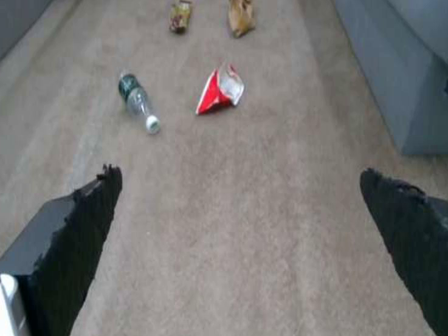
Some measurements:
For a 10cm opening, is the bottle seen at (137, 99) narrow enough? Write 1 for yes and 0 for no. 1
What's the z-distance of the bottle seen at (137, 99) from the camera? 75.1cm
